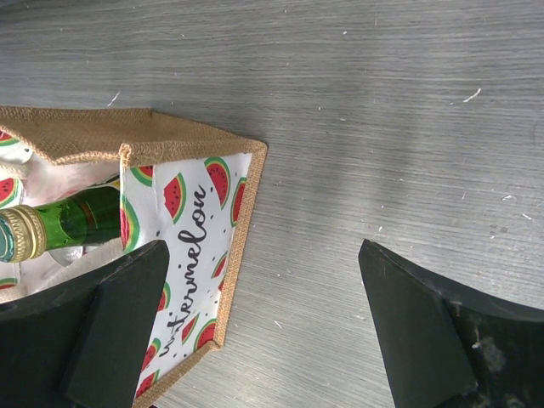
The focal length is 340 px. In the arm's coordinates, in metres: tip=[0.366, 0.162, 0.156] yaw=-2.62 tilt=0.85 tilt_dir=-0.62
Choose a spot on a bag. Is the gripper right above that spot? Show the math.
Bag: pixel (189, 174)
Spot straight below the gripper: (339, 209)
Gap right in the image ~ -0.077 m
Gap up in the image ~ 0.030 m
Image right, in the arm's axes = (cos(yaw), sin(yaw)) = (cos(-2.62), sin(-2.62)) = (-0.867, -0.498)
Image up, in the arm's axes = (-sin(yaw), cos(yaw)) = (0.498, -0.867)
Move = gap right * image right + gap up * image up = -0.077 * (-0.867, -0.498) + 0.030 * (0.498, -0.867) = (0.082, 0.012) m
Target = tip + move = (0.366, 0.162) + (0.082, 0.012) = (0.448, 0.174) m
Distance to move = sqrt(0.082**2 + 0.012**2) = 0.083 m
Lined up (within 0.02 m)? 0.083 >= 0.02, so no
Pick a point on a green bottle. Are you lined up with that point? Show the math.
Green bottle: pixel (83, 218)
Spot straight below the gripper: (339, 209)
Gap right in the image ~ -0.120 m
Gap up in the image ~ 0.004 m
Image right, in the arm's axes = (cos(yaw), sin(yaw)) = (cos(-2.62), sin(-2.62)) = (-0.867, -0.498)
Image up, in the arm's axes = (-sin(yaw), cos(yaw)) = (0.498, -0.867)
Move = gap right * image right + gap up * image up = -0.120 * (-0.867, -0.498) + 0.004 * (0.498, -0.867) = (0.106, 0.056) m
Target = tip + move = (0.366, 0.162) + (0.106, 0.056) = (0.472, 0.218) m
Distance to move = sqrt(0.106**2 + 0.056**2) = 0.120 m
Lined up (within 0.02 m)? 0.120 >= 0.02, so no
